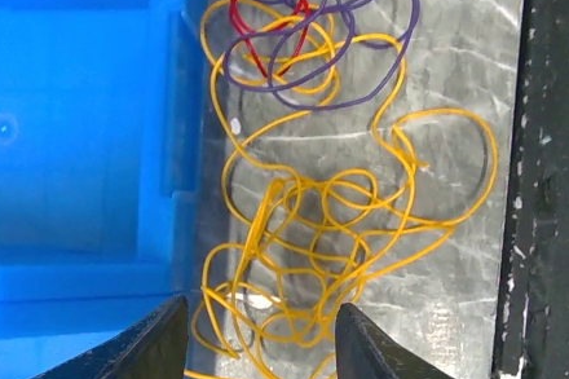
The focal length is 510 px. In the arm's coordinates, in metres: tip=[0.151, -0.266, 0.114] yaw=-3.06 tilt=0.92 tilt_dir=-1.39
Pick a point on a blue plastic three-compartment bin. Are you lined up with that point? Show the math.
Blue plastic three-compartment bin: at (38, 65)
Where the gripper would land, going straight down: (297, 296)
Error right in the picture ≈ -0.138 m
Error up in the picture ≈ 0.119 m
Picture right, in the arm's axes = (cos(yaw), sin(yaw)) = (cos(-3.06), sin(-3.06)) = (-0.997, -0.082)
Picture up, in the arm's axes = (-sin(yaw), cos(yaw)) = (0.082, -0.997)
Move = error right × picture right + error up × picture up = -0.138 × (-0.997, -0.082) + 0.119 × (0.082, -0.997) = (0.147, -0.107) m
Goal = tip + move = (0.151, -0.266) + (0.147, -0.107) = (0.298, -0.373) m
Distance to move = √(0.147² + (-0.107)²) = 0.182 m
Lined up (within 0.02 m)? 0.182 ≥ 0.02, so no
